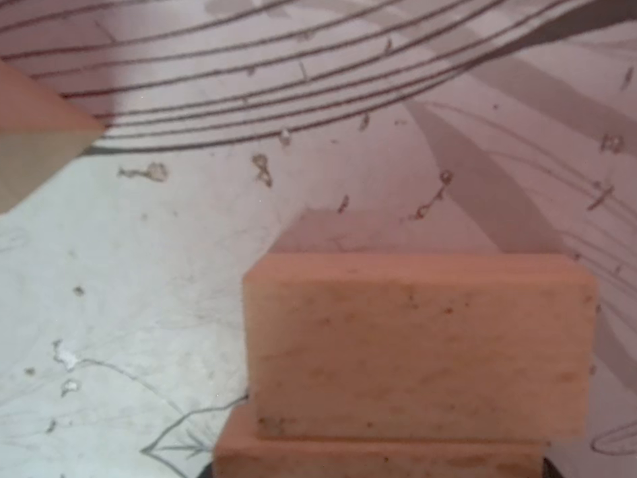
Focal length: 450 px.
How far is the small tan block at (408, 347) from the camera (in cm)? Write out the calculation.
Real span ≈ 5.9 cm
Edges: (247, 347), (591, 347)
Apparent span = 591 - 247 = 344 px
Distance = focal length × real span / apparent span = 450 × 5.9 / 344 = 7.7 cm
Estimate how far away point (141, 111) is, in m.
0.085
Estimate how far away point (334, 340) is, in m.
0.077
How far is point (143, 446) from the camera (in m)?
0.100
